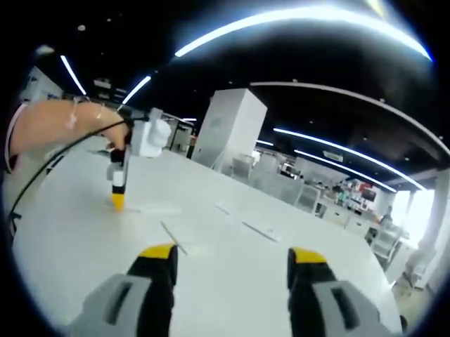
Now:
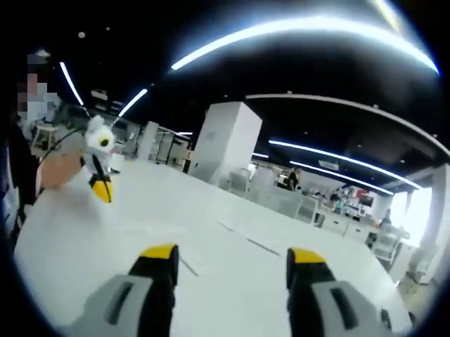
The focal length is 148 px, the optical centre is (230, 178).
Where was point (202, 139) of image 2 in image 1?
[206, 125]
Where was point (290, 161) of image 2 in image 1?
[294, 150]
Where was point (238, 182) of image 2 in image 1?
[241, 168]
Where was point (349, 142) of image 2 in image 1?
[354, 135]
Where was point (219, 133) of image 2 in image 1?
[223, 119]
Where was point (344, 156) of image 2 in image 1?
[348, 148]
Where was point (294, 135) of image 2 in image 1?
[299, 123]
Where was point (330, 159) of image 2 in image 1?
[334, 150]
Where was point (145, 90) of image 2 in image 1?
[149, 78]
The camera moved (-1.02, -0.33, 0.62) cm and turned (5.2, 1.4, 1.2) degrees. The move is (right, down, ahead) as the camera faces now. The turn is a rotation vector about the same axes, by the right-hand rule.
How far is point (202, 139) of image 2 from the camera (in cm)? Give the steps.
Same point in image 1: (206, 125)
Lens distortion: small
Without the rotation = (206, 125) rotated by (-5.2, -1.4, -1.2) degrees = (202, 140)
Parallax in y = 140 − 139 = 1 px, too small to triangulate
Estimated depth ≈ 358.0 cm
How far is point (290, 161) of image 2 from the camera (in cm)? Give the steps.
Same point in image 1: (294, 150)
Lens distortion: too large to triangulate
Estimated depth ≈ 514.4 cm
